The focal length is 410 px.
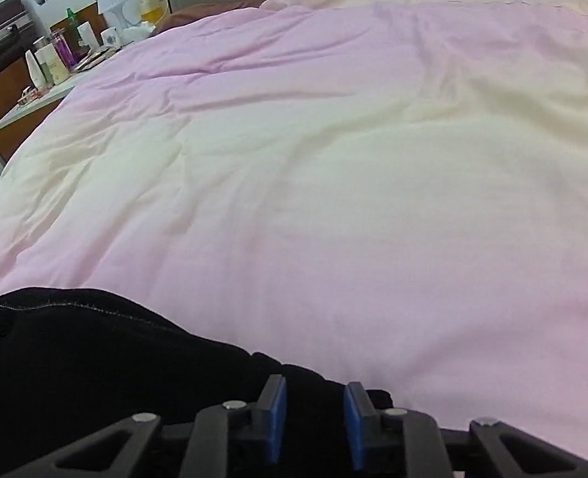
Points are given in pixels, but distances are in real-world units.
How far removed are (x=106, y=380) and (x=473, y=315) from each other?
0.173 metres

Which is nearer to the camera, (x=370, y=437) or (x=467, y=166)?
(x=370, y=437)

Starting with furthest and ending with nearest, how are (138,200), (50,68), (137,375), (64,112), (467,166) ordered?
1. (50,68)
2. (64,112)
3. (138,200)
4. (467,166)
5. (137,375)

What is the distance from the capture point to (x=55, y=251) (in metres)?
0.327

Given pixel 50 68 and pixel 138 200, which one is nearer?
pixel 138 200

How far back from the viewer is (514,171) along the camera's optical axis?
24.4cm

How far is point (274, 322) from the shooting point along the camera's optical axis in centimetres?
22.1

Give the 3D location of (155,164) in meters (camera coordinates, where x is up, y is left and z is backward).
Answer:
(0.073, 0.133, -0.380)

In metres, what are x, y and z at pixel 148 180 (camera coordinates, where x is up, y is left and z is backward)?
(0.056, 0.133, -0.362)

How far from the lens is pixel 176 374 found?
0.509ft

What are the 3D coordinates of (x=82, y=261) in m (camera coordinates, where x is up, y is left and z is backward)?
(-0.013, 0.171, -0.305)

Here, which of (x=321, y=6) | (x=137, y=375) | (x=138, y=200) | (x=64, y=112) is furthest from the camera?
(x=321, y=6)

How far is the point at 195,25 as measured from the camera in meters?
0.589

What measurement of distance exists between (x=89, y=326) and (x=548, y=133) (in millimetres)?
311

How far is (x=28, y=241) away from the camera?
35.4 cm

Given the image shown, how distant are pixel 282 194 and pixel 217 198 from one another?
5.2cm

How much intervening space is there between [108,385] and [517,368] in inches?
7.15

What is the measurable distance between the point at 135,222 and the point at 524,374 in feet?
0.956

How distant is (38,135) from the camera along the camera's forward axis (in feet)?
1.535

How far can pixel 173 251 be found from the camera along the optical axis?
0.282 metres

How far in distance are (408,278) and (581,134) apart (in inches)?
7.01

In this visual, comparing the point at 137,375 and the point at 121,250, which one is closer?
the point at 137,375

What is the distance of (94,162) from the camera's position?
43.2 cm
